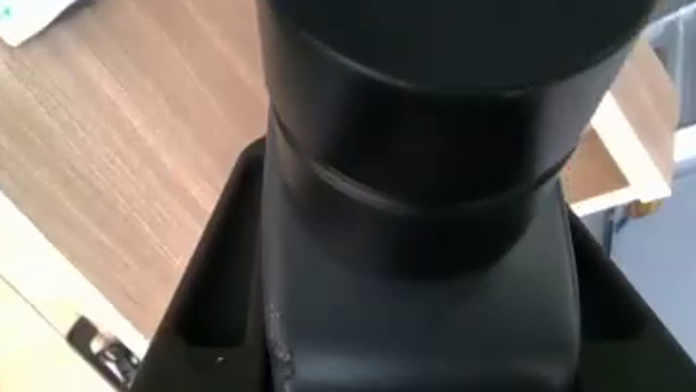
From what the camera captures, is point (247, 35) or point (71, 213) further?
point (247, 35)

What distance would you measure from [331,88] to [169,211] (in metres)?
0.458

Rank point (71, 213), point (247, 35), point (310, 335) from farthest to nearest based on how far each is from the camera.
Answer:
point (247, 35) → point (71, 213) → point (310, 335)

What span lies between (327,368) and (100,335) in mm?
473

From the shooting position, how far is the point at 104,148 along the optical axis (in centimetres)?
46.2

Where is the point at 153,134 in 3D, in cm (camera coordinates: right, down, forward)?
(-15.8, -5.0, 49.5)

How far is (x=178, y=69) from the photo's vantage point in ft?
1.733

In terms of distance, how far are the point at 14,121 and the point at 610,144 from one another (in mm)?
483

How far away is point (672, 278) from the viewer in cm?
232.5

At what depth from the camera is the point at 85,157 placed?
0.450 metres

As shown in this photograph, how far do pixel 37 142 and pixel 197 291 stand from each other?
39.7cm

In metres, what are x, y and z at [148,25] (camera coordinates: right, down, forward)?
(-0.172, -0.146, 0.518)

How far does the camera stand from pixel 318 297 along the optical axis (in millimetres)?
74

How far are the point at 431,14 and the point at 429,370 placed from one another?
0.042 meters

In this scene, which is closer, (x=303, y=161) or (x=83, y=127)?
(x=303, y=161)

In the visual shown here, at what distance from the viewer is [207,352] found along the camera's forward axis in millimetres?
82

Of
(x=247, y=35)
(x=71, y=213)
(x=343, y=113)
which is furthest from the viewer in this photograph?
(x=247, y=35)

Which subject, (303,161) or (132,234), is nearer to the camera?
(303,161)

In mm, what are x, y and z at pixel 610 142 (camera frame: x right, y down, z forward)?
(230, -48, 552)

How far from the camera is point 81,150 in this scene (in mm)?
449

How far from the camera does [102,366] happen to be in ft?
1.648

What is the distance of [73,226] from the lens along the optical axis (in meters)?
0.431

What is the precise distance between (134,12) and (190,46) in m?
0.055
